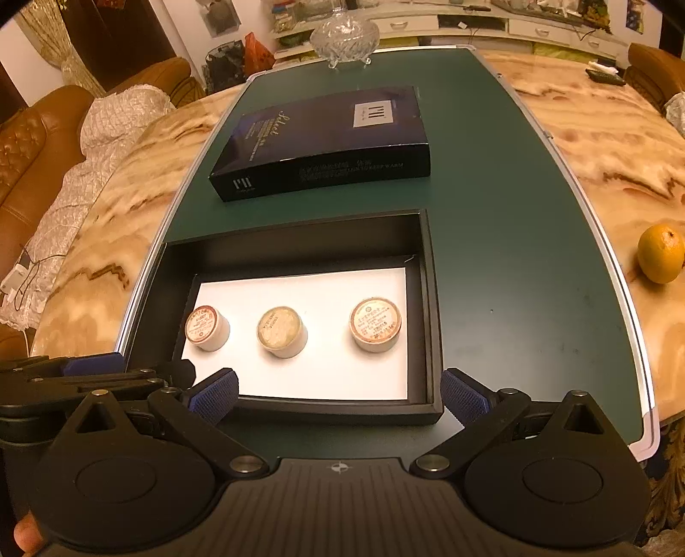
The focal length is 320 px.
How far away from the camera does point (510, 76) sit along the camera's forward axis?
473 mm

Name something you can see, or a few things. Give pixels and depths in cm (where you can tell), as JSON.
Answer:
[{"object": "orange fruit", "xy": [661, 253]}, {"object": "clear cut-glass bowl", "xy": [344, 36]}, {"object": "dark green tabletop panel", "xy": [513, 256], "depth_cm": 27.0}]

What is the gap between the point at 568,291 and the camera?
0.786 feet

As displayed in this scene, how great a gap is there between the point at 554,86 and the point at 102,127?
167.9 cm

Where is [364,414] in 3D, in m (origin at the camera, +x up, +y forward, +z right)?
(-0.071, 0.182, 0.015)

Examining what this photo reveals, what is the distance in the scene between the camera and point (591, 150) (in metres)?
0.34

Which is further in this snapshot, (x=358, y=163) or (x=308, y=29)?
(x=308, y=29)

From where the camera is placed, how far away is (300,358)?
26.6 centimetres

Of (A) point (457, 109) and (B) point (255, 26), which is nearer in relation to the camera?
(A) point (457, 109)

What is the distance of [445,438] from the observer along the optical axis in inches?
8.32

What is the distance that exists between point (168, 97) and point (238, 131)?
1.15m

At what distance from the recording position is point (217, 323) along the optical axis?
10.74 inches

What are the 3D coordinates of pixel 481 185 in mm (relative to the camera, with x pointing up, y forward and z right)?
(123, 321, 160)

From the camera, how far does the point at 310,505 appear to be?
0.05 metres

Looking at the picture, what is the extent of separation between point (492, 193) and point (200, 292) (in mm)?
339

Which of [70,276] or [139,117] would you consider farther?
[139,117]

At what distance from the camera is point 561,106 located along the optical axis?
401 mm

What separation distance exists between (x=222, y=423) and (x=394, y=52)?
2.584 feet
